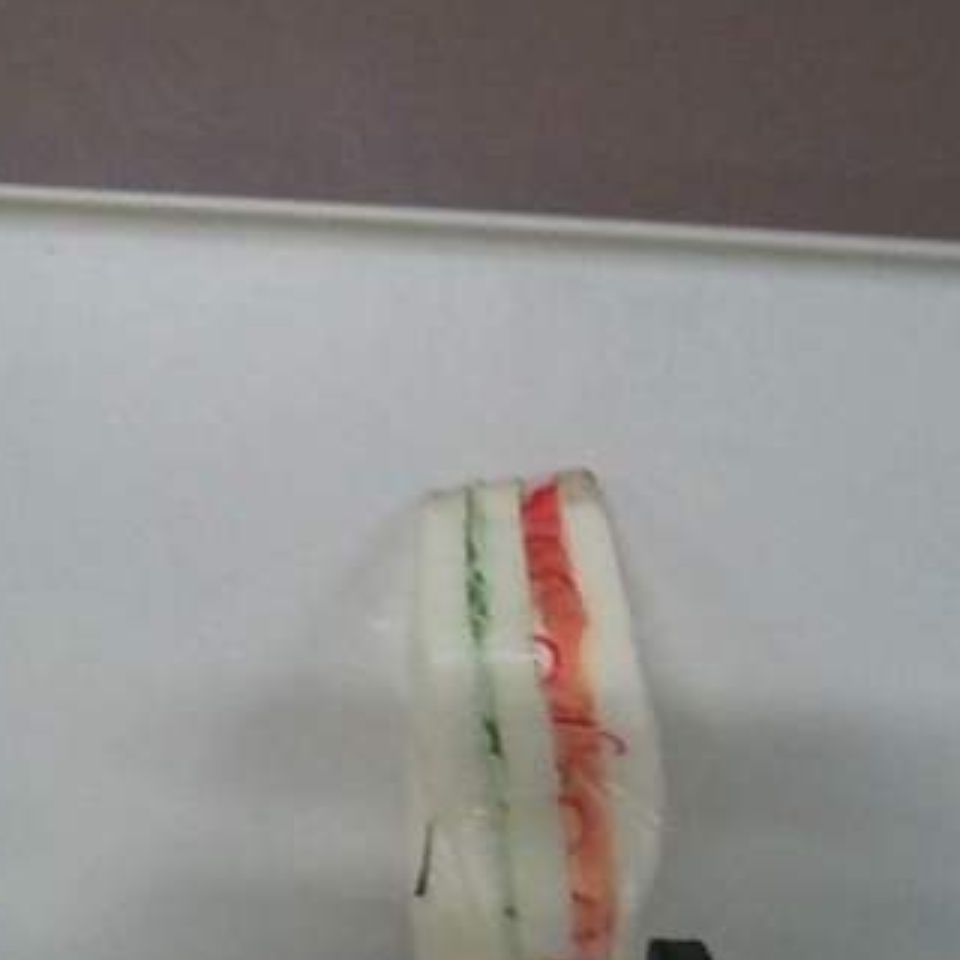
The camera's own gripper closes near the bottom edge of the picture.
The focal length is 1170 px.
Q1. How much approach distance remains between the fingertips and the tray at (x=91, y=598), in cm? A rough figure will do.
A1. ~17 centimeters.

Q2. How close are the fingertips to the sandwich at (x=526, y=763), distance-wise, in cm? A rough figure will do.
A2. ~12 centimeters.

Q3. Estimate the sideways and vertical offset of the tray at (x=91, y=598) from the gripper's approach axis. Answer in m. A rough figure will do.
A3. 0.07 meters left and 0.02 meters up.

